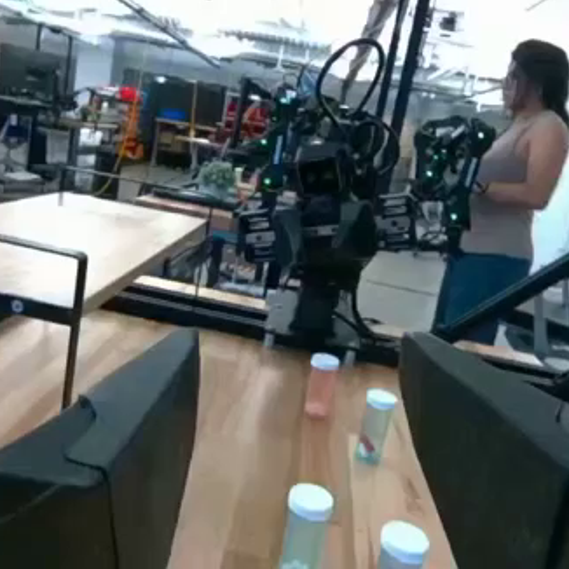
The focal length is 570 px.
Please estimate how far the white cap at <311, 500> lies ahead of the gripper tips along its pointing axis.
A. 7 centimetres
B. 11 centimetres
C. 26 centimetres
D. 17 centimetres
D.

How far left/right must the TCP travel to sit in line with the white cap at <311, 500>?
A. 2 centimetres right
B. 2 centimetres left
A.

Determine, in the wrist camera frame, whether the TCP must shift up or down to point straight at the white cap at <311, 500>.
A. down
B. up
A.

